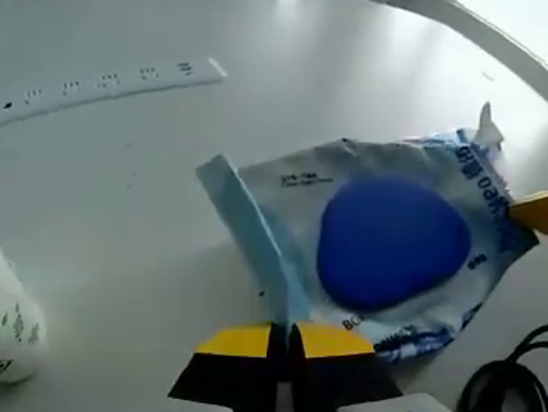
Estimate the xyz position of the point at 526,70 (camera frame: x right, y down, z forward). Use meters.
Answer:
(1.530, -0.792, 1.312)

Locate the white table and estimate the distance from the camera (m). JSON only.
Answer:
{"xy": [122, 154], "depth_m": 0.229}

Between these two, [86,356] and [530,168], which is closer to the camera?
[86,356]

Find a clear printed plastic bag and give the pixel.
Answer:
[396,243]

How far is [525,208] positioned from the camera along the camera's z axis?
159 millimetres

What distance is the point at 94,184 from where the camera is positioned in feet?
0.678

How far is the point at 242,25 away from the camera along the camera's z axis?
16.36 inches

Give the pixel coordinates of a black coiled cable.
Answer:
(525,380)

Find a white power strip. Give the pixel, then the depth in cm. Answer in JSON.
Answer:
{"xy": [92, 92], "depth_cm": 26.9}

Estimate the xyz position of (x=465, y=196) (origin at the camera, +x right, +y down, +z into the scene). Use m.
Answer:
(0.121, -0.004, 0.173)

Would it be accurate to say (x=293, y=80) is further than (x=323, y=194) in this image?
Yes

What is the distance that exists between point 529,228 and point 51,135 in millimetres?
390

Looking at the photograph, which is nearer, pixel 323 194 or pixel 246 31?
pixel 323 194

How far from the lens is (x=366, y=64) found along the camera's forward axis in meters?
0.402

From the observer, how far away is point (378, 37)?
497mm

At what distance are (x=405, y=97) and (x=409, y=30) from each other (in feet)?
1.230

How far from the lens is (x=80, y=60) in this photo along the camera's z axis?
0.303 metres

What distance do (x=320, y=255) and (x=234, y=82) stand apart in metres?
0.234

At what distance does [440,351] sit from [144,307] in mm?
186

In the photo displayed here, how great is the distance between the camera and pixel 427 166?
0.176m

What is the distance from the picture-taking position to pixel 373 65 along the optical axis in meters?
0.404
